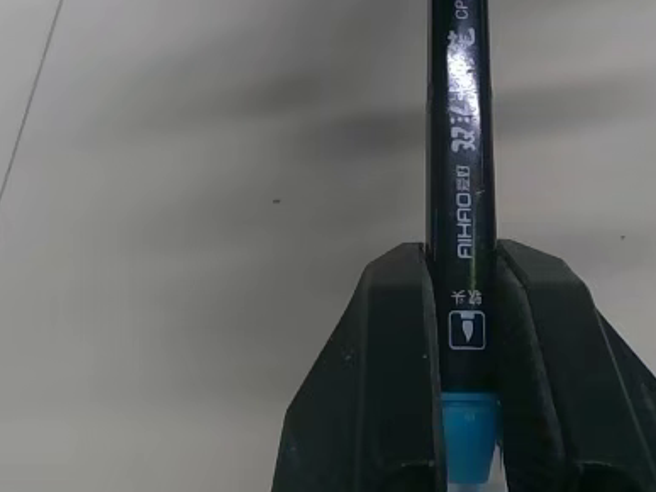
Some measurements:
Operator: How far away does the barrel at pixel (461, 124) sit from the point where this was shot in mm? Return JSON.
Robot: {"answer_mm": 97}
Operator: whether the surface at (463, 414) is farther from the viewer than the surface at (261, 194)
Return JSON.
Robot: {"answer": false}
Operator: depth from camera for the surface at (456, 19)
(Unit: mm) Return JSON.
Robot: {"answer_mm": 101}
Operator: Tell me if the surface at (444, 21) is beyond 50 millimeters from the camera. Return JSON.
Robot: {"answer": true}
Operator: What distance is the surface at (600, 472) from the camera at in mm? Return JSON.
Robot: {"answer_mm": 58}
